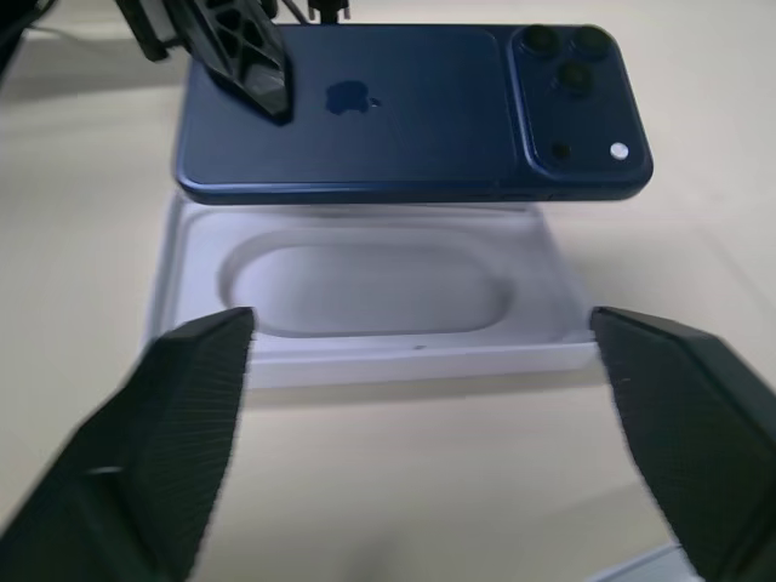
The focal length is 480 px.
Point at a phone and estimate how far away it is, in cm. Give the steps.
Pixel: (440, 112)
Edges: (182, 115), (636, 112)
Apparent size = sqrt((636 - 182)^2 + (115 - 112)^2) = 454 px
Physical size: about 15.7 cm
Distance = focal length * physical size / apparent size = 480 * 15.7 / 454 = 16.6 cm
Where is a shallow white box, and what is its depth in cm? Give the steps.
Pixel: (365, 294)
Edges: (155, 290), (585, 301)
Apparent size = sqrt((585 - 155)^2 + (301 - 290)^2) = 430 px
Physical size: about 18.8 cm
Distance = focal length * physical size / apparent size = 480 * 18.8 / 430 = 21.0 cm
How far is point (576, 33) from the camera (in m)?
0.172
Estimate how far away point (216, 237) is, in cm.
22.0
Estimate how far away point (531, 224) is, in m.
0.246
